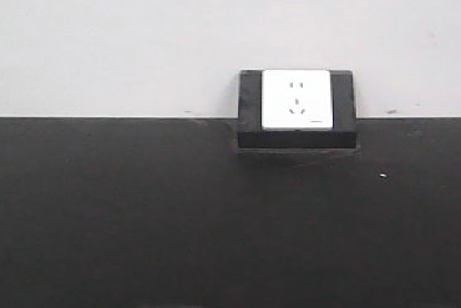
breadth of the wall socket at (295,96)	0.09 meters.
measured depth of the wall socket at (295,96)	0.76 meters.
